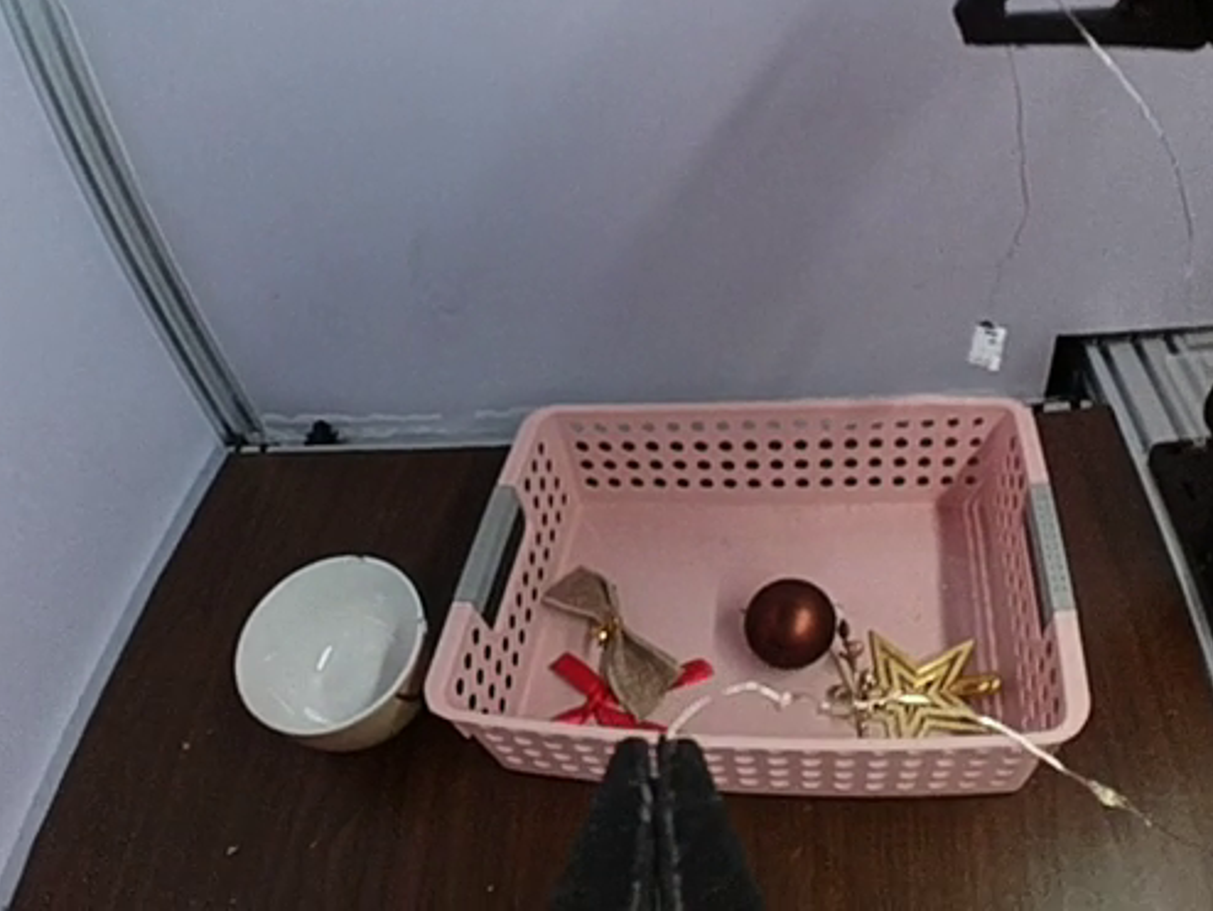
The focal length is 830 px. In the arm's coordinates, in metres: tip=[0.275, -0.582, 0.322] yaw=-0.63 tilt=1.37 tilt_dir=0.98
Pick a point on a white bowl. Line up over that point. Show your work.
White bowl: pixel (330, 647)
Going straight down, the gripper lands: below the picture
Error right in the picture ≈ -0.249 m
Error up in the picture ≈ 0.209 m
Picture right, in the arm's axes = (cos(yaw), sin(yaw)) = (cos(-0.63), sin(-0.63)) = (0.808, -0.589)
Picture up, in the arm's axes = (-sin(yaw), cos(yaw)) = (0.589, 0.808)
Move = error right × picture right + error up × picture up = -0.249 × (0.808, -0.589) + 0.209 × (0.589, 0.808) = (-0.078, 0.316) m
Goal = tip + move = (0.275, -0.582) + (-0.078, 0.316) = (0.197, -0.266) m
Distance to move = √((-0.078)² + 0.316²) = 0.325 m
Lined up to begin with (within 0.02 m)? 0.325 ≥ 0.02, so no
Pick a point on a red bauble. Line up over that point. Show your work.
Red bauble: pixel (789, 617)
Going straight down, the gripper lands: below the picture
Error right in the picture ≈ 0.017 m
Error up in the picture ≈ 0.198 m
Picture right, in the arm's axes = (cos(yaw), sin(yaw)) = (cos(-0.63), sin(-0.63)) = (0.808, -0.589)
Picture up, in the arm's axes = (-sin(yaw), cos(yaw)) = (0.589, 0.808)
Move = error right × picture right + error up × picture up = 0.017 × (0.808, -0.589) + 0.198 × (0.589, 0.808) = (0.130, 0.150) m
Goal = tip + move = (0.275, -0.582) + (0.130, 0.150) = (0.405, -0.432) m
Distance to move = √(0.130² + 0.150²) = 0.198 m
Lined up to begin with (within 0.02 m)? 0.198 ≥ 0.02, so no
